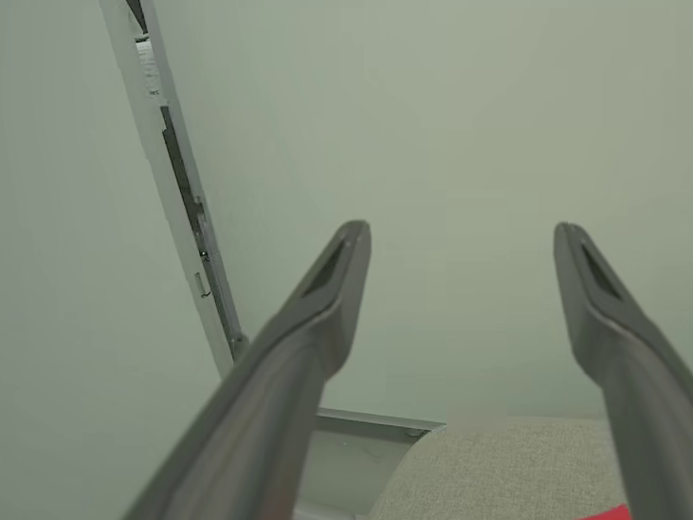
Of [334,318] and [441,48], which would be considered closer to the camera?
[334,318]

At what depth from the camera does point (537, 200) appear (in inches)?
23.18

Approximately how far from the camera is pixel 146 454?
62.3 cm

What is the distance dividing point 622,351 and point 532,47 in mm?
550

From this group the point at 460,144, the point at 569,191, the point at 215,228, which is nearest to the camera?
the point at 569,191

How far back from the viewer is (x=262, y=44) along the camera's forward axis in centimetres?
68.3

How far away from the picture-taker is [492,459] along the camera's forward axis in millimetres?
400

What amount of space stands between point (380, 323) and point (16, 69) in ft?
1.868

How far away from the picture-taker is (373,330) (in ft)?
2.680

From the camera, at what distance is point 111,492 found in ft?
1.940

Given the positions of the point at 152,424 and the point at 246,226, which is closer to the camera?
the point at 152,424

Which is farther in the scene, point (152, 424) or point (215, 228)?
point (215, 228)

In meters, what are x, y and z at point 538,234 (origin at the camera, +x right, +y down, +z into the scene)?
(0.266, -0.033, 0.608)

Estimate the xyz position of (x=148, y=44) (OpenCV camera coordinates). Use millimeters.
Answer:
(-298, -330, 743)

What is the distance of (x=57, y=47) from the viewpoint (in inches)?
19.99

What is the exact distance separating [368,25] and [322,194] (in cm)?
26.3

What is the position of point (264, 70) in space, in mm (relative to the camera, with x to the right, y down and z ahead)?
(-121, -281, 700)

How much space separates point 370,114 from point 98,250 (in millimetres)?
364

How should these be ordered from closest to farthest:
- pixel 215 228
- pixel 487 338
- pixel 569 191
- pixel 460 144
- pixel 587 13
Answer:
pixel 587 13 < pixel 569 191 < pixel 460 144 < pixel 487 338 < pixel 215 228

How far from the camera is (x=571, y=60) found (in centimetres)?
49.5

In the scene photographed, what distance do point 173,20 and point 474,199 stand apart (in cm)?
53.5

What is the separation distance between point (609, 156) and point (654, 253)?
147 mm

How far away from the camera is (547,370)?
0.692 metres
